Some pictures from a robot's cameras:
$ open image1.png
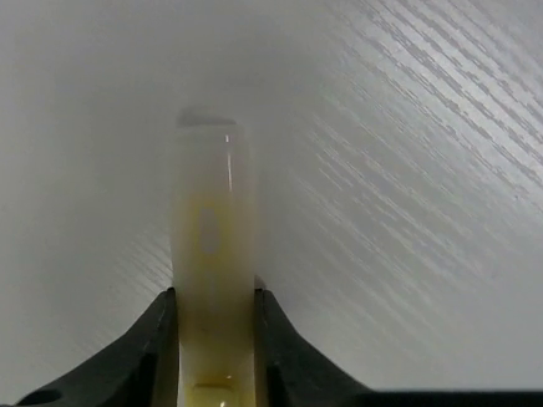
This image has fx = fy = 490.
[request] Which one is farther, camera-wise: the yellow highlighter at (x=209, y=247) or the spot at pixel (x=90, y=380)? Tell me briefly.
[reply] The yellow highlighter at (x=209, y=247), it's more distant.
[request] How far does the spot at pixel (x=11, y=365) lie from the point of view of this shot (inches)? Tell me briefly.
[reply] About 6.4 inches.
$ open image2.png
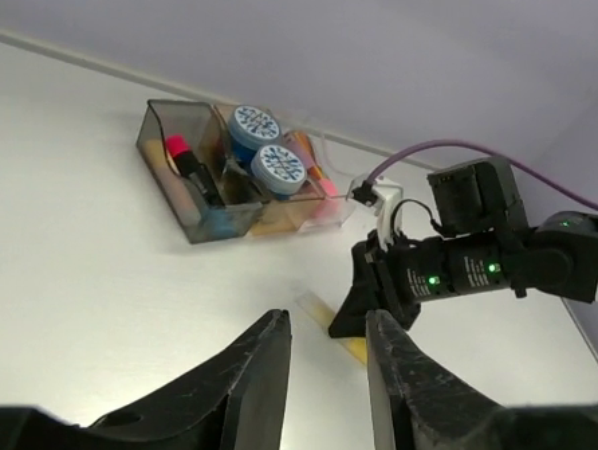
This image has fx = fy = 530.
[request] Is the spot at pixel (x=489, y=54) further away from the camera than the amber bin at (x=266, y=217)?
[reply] Yes.
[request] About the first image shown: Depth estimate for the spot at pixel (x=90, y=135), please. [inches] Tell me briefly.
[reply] Roughly 5.6 inches.
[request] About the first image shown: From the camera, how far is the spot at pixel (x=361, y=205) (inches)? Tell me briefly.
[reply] The depth is 5.6 inches.
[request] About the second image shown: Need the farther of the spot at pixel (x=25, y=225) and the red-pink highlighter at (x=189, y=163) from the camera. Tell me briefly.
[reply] The red-pink highlighter at (x=189, y=163) lies farther out.
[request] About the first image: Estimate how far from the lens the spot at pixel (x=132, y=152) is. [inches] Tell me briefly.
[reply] About 5.6 inches from the camera.
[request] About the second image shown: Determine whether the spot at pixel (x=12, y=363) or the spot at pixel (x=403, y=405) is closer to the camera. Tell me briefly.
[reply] Going with the spot at pixel (x=403, y=405).
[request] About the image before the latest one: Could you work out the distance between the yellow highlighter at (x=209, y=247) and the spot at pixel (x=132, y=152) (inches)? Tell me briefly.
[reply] ~1.4 inches
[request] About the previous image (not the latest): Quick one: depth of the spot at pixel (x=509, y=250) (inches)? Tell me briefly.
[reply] About 5.6 inches.
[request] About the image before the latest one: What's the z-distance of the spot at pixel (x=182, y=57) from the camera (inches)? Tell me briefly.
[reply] Estimated at 5.3 inches.
